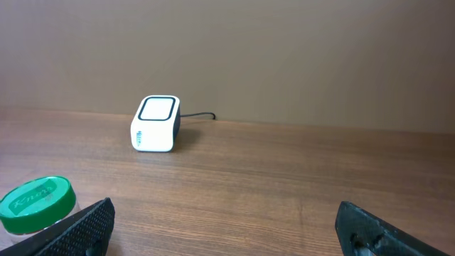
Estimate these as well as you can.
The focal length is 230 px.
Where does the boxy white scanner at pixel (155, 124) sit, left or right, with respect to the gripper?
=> Left.
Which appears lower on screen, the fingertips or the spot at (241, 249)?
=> The spot at (241, 249).
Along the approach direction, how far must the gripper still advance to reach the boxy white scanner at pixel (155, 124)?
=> Roughly 36.6 cm.
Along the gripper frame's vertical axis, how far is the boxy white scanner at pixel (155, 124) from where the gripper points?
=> Down by 12.2 cm.
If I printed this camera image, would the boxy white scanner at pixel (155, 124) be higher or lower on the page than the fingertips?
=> Higher.
